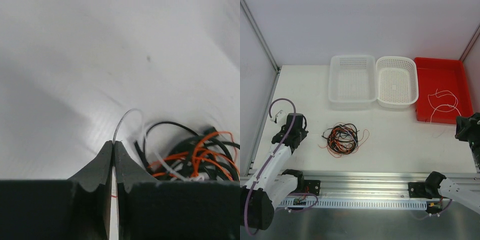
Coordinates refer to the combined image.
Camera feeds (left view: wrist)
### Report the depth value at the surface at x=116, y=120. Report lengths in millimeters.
Close to 227 millimeters.

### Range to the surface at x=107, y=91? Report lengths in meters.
0.221 meters, roughly.

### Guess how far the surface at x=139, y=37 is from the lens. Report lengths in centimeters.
It's 22.8 centimeters away.

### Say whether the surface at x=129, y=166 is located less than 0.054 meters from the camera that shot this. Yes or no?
No

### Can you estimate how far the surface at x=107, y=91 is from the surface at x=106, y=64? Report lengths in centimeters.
Around 2.9 centimeters.

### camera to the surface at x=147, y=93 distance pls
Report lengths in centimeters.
It's 23.6 centimeters away.

